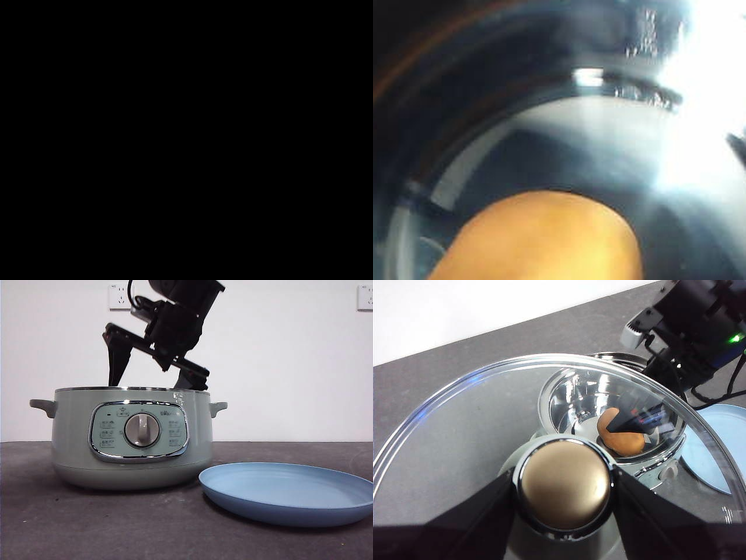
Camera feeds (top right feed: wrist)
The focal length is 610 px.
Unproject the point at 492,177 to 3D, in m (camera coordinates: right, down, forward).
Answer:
(-0.025, 0.014, 0.226)

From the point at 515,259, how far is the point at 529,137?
0.09 meters

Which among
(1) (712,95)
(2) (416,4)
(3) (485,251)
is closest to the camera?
(3) (485,251)

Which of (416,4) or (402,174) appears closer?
(416,4)

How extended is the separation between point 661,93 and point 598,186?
4.0 cm

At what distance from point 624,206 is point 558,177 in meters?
0.03

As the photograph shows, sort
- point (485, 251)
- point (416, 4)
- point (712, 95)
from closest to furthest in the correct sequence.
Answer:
point (485, 251), point (416, 4), point (712, 95)

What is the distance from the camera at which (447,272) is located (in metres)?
0.15

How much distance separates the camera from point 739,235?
0.682 ft

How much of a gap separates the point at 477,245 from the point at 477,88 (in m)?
0.09

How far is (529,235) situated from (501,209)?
0.01m

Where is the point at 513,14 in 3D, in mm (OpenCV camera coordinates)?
(-16, -42, 208)

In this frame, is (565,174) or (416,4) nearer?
(416,4)

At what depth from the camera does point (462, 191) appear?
225 millimetres

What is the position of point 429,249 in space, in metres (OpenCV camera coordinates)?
(-0.048, 0.040, 0.216)

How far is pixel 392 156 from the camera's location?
212 millimetres

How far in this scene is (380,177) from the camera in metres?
0.21

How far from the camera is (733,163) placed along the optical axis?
0.708 ft

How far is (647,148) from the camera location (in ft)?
0.73

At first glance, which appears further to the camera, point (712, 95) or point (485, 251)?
point (712, 95)

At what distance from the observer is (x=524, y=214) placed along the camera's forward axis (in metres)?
0.15

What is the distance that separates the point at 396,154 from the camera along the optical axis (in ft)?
0.70

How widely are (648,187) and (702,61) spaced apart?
46 millimetres
